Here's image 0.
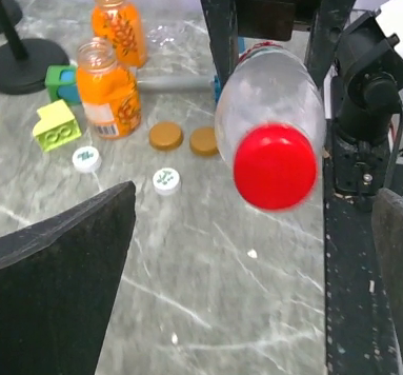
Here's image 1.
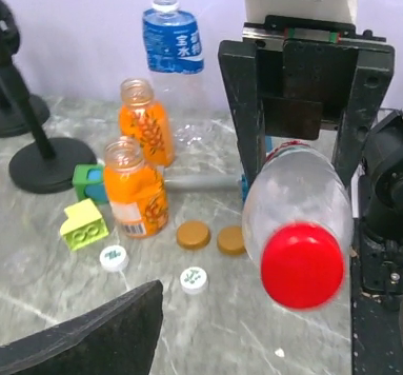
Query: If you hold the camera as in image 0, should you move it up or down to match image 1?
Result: up
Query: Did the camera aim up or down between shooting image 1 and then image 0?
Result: down
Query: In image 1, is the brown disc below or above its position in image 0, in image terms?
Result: below
